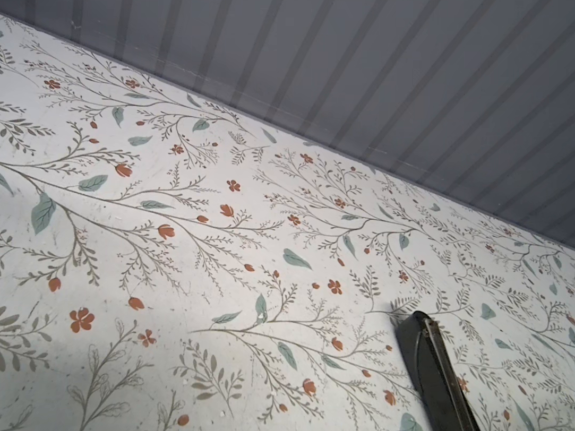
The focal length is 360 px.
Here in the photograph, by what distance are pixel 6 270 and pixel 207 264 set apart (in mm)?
151

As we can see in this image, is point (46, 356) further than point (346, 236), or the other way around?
point (346, 236)

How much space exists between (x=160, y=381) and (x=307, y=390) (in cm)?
11.5

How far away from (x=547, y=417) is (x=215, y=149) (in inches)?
16.68

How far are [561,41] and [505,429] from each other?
0.44 metres

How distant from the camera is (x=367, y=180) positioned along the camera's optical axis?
1.794 ft

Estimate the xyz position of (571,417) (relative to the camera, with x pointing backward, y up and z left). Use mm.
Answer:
(-422, -197, -283)

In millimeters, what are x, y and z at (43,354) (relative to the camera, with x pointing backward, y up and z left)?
(-185, -79, 147)

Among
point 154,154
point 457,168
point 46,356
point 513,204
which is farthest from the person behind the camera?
point 513,204

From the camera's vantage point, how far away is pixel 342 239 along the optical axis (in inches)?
16.68

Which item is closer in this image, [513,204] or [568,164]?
[568,164]

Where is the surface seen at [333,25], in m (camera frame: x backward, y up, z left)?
(-0.492, 0.219, -0.050)

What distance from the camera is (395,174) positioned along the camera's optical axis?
0.60m

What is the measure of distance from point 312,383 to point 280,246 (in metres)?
0.13

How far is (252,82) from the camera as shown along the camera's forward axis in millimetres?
523

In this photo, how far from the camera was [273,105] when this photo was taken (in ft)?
1.80

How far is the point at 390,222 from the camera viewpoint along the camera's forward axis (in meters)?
0.50

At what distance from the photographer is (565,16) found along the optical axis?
528 mm

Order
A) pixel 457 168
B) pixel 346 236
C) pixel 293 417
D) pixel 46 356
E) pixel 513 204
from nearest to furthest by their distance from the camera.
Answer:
pixel 46 356 → pixel 293 417 → pixel 346 236 → pixel 457 168 → pixel 513 204

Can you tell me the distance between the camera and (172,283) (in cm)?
26.7

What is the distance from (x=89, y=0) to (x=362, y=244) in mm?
432

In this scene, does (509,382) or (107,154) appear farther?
(509,382)

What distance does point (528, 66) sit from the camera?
56.4 cm
